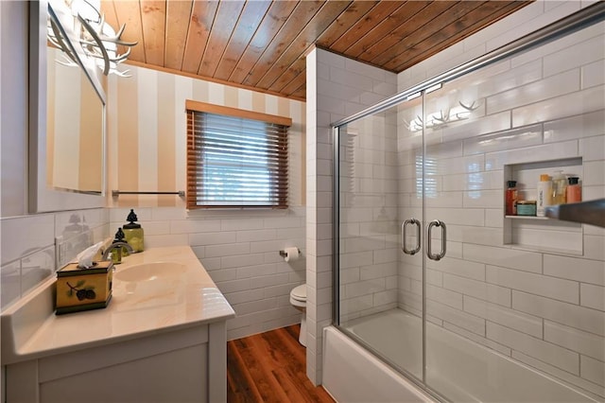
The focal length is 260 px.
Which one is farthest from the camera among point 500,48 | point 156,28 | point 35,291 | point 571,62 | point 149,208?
point 149,208

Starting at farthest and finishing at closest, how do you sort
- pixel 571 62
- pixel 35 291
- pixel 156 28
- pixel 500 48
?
pixel 156 28, pixel 571 62, pixel 500 48, pixel 35 291

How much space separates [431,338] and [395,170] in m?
1.24

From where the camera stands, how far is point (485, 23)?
1.65 m

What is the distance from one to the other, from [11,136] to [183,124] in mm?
1517

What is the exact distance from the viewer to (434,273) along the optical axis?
191 centimetres

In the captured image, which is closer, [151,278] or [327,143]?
[151,278]

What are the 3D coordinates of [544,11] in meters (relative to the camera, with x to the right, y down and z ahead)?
(1.31, -1.03, 1.41)

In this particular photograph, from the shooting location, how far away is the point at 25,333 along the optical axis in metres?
0.69

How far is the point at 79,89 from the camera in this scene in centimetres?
125

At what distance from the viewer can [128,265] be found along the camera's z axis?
1.50 m

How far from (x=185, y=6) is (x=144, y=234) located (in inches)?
60.1

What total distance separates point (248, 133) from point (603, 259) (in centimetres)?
241

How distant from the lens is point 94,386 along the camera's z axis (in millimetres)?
722

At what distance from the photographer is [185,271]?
1397 mm

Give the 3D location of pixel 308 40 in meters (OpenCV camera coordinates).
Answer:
(0.04, -1.10, 1.77)

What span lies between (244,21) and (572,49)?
1.75 m

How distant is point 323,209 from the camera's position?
185 cm

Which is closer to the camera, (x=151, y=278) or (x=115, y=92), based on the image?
(x=151, y=278)

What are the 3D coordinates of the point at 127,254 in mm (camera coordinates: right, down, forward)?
(-1168, 349, 1733)

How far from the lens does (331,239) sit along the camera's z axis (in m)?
1.88

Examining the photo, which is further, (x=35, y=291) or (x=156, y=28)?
(x=156, y=28)

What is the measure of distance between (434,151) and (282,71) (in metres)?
1.36
